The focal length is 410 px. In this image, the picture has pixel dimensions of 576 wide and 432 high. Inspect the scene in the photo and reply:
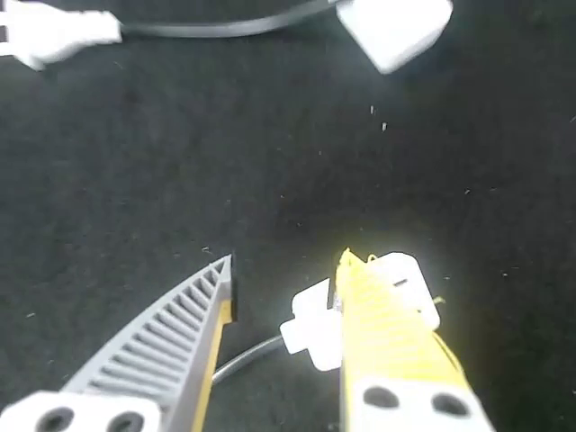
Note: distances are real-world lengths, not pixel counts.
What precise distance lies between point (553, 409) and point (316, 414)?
96 millimetres

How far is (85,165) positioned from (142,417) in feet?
0.41

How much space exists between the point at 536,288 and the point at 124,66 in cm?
19.3

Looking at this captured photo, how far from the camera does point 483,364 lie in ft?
0.54

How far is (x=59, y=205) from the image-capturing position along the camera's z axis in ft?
0.55

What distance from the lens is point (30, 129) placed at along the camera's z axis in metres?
0.17

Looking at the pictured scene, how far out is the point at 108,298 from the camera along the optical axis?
0.16 m

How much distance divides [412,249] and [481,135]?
0.06 meters

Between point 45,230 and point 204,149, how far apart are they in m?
0.07

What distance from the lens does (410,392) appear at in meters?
0.07

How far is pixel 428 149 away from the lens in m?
0.17

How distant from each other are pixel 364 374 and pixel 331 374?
0.09 m

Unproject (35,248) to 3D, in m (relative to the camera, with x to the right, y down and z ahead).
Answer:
(-0.097, 0.015, 0.165)

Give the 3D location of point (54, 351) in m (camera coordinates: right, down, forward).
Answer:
(-0.088, 0.056, 0.162)

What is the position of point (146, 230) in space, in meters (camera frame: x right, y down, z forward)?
(-0.053, 0.008, 0.166)

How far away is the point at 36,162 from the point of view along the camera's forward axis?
16.8 cm

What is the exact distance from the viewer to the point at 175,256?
0.543 ft

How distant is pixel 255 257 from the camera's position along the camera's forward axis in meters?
0.17
